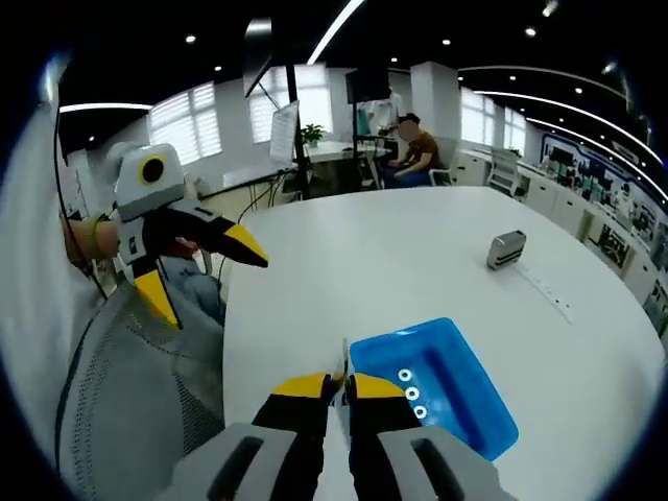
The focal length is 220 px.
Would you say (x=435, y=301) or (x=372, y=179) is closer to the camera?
(x=435, y=301)

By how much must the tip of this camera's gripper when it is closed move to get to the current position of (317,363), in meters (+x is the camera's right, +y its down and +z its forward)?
(-0.027, 0.055, 0.122)

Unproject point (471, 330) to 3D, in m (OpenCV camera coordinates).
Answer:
(0.192, 0.091, 0.264)

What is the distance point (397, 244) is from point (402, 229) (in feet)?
0.253

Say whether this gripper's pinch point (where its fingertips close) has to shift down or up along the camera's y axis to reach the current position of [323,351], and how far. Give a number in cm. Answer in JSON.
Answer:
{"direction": "down", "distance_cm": 4.4}

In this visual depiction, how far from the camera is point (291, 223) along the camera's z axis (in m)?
0.569

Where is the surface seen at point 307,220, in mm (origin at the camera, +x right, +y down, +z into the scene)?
(-80, -124, 582)

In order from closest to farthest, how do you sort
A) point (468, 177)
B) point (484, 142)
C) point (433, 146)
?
point (433, 146) < point (468, 177) < point (484, 142)

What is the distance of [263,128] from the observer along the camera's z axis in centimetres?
330.8

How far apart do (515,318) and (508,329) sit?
3.2 cm

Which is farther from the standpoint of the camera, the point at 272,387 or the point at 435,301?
the point at 435,301

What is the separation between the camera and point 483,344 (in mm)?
241

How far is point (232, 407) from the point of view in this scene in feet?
0.637

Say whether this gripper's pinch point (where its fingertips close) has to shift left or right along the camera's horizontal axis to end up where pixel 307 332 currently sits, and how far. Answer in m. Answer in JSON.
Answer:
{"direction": "left", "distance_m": 0.044}

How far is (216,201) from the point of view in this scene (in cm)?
337.3

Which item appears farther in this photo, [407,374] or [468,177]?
[468,177]

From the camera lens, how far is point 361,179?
2214 millimetres

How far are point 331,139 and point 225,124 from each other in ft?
6.765

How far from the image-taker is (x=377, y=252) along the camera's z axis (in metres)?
0.435

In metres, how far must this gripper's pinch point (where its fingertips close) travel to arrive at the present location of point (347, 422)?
0.115

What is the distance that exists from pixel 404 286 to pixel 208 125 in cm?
443.3

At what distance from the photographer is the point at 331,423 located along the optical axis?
0.607 feet

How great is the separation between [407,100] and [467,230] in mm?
4619

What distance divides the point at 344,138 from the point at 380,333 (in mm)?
4211

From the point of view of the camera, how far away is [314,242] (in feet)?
1.572

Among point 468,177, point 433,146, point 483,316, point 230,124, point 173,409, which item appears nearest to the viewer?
point 173,409

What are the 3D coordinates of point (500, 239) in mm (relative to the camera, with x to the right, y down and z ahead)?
(313, -52, 336)
